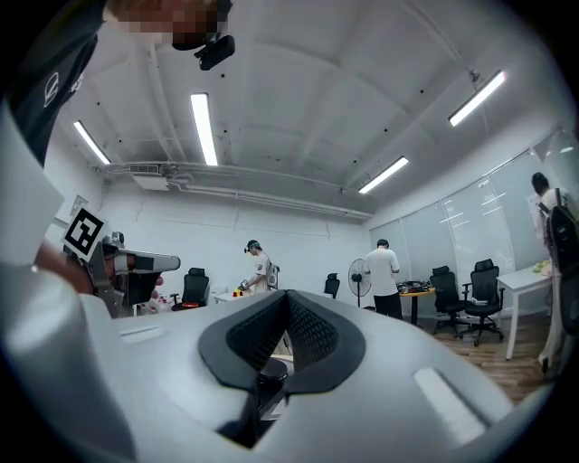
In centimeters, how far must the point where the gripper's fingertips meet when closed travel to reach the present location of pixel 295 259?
334.4

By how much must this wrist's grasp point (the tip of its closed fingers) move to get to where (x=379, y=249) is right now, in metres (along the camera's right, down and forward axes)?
(1.505, 0.320, 1.874)

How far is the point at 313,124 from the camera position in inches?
93.39

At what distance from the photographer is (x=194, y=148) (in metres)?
2.561

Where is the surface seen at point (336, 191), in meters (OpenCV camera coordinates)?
(1.559, -1.148, 4.231)

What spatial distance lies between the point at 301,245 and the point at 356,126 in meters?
3.073

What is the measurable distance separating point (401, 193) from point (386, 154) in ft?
3.827

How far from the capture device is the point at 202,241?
284.5 cm

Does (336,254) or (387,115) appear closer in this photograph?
(387,115)

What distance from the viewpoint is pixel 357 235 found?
417.1 centimetres

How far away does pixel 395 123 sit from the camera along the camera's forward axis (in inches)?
78.88

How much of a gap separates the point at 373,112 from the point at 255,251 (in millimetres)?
3446

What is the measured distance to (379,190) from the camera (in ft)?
12.299

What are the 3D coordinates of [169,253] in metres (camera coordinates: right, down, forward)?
(-2.720, 0.626, 2.524)

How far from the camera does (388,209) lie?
3.441 m

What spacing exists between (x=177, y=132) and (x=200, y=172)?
41.14 inches

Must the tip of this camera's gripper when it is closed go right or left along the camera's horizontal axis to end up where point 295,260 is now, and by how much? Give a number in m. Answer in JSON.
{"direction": "right", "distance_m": 0.187}

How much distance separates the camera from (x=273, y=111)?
214.3 cm

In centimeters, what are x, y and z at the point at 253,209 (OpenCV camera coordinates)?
(-89.7, -44.8, 348.1)

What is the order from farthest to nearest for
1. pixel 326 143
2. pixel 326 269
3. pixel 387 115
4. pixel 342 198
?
pixel 342 198
pixel 326 269
pixel 326 143
pixel 387 115

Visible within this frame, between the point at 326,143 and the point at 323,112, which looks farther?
the point at 326,143

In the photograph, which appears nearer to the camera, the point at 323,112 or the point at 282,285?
the point at 323,112

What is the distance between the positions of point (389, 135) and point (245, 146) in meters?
3.266

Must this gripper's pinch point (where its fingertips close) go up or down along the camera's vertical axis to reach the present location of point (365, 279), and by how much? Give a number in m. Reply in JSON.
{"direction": "down", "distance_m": 1.138}

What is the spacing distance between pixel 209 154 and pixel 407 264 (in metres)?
4.751

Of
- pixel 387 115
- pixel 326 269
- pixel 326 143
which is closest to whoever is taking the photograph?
pixel 387 115

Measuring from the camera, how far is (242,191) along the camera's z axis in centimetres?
283.0
